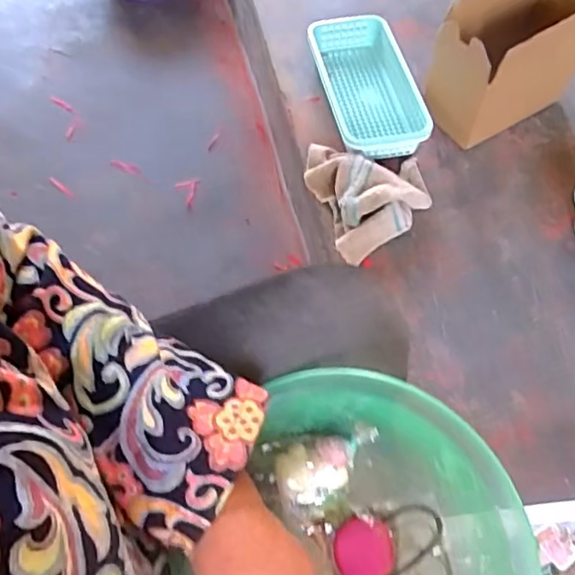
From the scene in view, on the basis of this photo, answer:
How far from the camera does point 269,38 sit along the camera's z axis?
0.99m

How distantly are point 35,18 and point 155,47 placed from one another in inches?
10.65

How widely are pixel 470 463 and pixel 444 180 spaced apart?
545mm

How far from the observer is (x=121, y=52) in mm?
1261

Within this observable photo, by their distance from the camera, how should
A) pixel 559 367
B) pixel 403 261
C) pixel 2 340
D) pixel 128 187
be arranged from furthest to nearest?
1. pixel 128 187
2. pixel 403 261
3. pixel 559 367
4. pixel 2 340

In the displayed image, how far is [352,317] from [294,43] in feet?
2.29

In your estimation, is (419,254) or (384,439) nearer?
(384,439)

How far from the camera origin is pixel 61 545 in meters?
0.23

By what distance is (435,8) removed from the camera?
1.01 meters

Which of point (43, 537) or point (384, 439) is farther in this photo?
point (384, 439)

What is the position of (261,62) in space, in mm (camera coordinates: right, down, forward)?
(-46, -395, 1004)

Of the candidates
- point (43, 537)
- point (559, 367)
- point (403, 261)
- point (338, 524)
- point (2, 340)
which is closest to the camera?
point (43, 537)

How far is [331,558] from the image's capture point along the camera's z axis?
423 mm

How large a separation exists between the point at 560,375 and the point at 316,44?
594 millimetres

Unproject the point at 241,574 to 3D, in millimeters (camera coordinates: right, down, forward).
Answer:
(-26, 160, 328)

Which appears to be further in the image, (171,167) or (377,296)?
(171,167)

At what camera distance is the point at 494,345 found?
723 mm

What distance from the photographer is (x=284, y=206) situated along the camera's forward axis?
3.369 feet

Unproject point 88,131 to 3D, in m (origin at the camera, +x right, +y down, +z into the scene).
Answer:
(-0.394, -0.311, 1.141)

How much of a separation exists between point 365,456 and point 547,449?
1.039ft

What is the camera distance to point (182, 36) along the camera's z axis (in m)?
1.28

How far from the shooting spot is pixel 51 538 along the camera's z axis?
22.3cm

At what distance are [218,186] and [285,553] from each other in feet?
2.65
